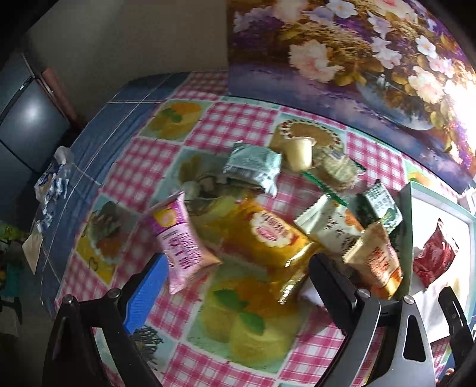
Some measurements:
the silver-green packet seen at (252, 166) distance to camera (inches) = 8.2
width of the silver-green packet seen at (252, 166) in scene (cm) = 6.5
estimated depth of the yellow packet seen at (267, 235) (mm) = 160
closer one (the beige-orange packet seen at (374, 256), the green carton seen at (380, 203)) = beige-orange packet
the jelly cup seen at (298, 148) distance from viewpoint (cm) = 20.6
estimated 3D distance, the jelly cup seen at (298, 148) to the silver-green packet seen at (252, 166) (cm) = 6.1
